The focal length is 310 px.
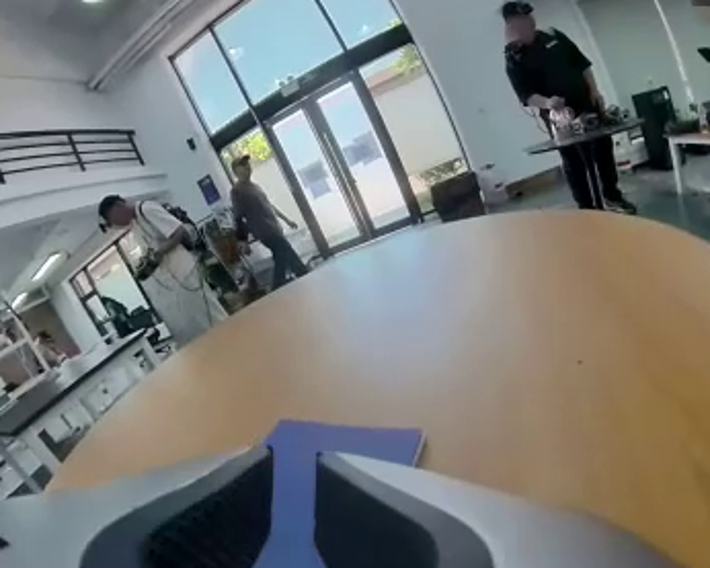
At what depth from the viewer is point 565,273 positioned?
349 millimetres

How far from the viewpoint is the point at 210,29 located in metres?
3.608

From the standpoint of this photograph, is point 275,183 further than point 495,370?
Yes

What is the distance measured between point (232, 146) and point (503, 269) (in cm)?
487.7

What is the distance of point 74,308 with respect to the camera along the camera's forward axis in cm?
540.1

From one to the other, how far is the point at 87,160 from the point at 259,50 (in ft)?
9.724

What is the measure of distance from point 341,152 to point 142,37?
3.526 metres

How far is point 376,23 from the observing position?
346.9cm

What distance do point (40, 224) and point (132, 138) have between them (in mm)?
2290

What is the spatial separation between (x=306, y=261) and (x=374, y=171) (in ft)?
5.445

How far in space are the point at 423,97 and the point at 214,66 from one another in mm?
3109

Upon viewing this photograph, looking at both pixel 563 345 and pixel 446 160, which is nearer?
pixel 563 345

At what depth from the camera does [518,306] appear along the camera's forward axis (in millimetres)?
335

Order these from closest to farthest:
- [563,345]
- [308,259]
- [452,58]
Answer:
[563,345] → [452,58] → [308,259]

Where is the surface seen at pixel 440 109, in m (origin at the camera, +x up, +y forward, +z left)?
(2.291, 3.830, -1.175)

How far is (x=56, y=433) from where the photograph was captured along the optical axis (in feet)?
7.031

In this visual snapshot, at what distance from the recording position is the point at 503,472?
17.6 cm

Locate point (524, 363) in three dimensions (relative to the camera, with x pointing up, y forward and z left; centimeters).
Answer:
(-6.7, 25.5, -14.9)

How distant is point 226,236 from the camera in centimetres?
433.3

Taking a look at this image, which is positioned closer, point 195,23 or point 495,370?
point 495,370

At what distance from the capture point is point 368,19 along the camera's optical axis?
3451 mm

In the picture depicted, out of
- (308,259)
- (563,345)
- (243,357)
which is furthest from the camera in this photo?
(308,259)

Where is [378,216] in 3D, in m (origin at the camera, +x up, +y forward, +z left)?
(0.987, 4.503, -0.353)
